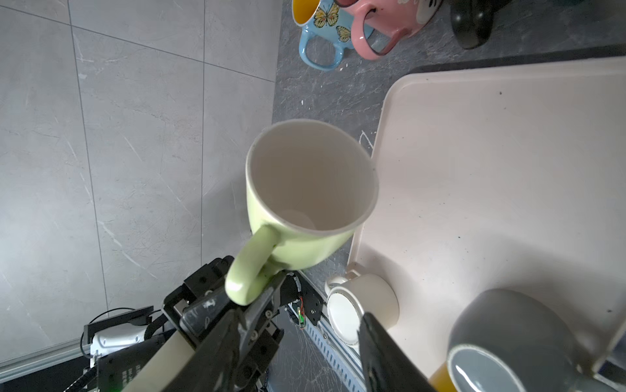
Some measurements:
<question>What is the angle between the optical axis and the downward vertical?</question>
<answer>52 deg</answer>
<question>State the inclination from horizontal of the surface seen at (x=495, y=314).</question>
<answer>84 deg</answer>
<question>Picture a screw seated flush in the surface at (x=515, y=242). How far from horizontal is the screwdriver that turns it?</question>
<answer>87 deg</answer>
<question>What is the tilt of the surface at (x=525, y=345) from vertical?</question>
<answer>10 deg</answer>
